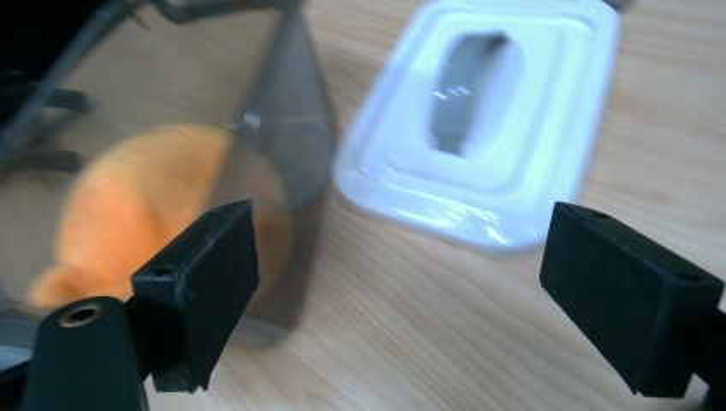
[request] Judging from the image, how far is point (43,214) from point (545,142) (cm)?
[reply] 46.3
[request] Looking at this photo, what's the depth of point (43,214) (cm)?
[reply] 36.8
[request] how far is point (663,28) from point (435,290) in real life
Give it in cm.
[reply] 27.1
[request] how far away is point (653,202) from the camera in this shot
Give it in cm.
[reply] 22.5
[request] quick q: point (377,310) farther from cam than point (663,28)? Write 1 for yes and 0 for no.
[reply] 0
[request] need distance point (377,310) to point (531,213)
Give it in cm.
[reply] 11.8
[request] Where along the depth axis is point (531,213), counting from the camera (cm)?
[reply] 24.1
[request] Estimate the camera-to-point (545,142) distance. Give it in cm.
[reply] 26.4
